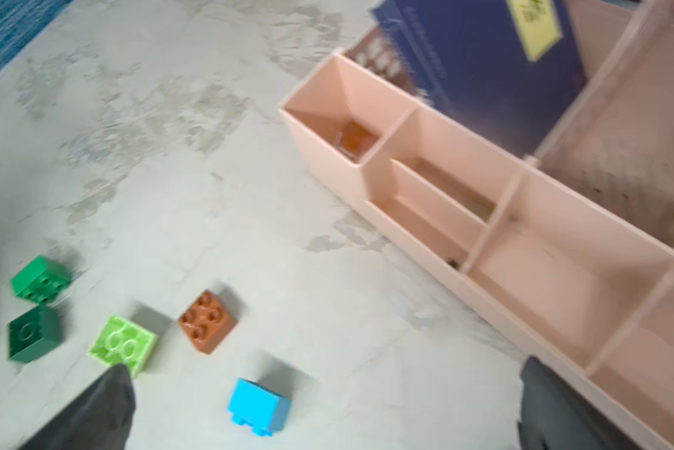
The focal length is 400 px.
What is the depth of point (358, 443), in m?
0.265
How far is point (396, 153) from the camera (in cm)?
28.6
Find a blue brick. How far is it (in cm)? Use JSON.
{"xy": [259, 410], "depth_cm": 25.9}
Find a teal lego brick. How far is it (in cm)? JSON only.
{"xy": [33, 330], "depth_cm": 33.5}
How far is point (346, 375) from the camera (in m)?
0.287
